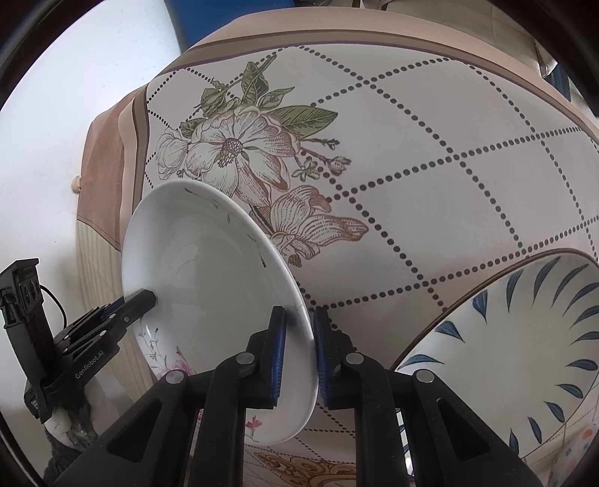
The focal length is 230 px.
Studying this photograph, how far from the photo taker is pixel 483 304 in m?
0.083

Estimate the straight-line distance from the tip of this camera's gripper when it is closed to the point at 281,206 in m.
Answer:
0.065

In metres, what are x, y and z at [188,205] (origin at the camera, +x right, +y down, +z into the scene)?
(-0.071, -0.032, 0.137)

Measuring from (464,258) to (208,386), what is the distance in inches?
4.92

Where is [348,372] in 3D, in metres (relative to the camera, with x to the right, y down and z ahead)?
(0.018, 0.041, 0.073)

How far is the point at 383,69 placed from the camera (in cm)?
9.1

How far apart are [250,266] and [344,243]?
5.9 centimetres

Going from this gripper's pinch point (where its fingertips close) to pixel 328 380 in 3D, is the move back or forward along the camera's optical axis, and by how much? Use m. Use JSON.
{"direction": "back", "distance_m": 0.059}

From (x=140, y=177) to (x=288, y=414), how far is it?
25.8 centimetres

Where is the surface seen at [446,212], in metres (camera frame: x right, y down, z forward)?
(0.073, -0.021, 0.096)

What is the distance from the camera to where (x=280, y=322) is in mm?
103

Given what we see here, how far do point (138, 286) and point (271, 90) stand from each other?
20.3cm

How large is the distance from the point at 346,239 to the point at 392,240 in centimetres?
2.5

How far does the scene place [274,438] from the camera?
12.6cm

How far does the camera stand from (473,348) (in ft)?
0.316

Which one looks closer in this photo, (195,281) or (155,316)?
(195,281)

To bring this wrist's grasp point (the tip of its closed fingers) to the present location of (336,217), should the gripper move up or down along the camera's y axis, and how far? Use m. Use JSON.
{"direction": "up", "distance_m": 0.056}

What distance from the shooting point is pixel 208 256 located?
0.157 meters

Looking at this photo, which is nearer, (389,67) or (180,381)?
(180,381)

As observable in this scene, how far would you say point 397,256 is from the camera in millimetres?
111

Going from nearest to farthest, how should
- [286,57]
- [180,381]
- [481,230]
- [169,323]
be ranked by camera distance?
[180,381] → [481,230] → [286,57] → [169,323]

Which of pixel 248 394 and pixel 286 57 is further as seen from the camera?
pixel 286 57

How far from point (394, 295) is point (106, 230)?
1.235 ft

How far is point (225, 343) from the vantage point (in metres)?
0.169

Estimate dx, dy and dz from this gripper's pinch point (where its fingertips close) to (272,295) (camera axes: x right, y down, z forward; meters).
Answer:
(-0.016, -0.012, 0.008)

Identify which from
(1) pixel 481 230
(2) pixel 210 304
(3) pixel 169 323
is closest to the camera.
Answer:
(1) pixel 481 230

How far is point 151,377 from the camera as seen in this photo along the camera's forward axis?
11.19 inches
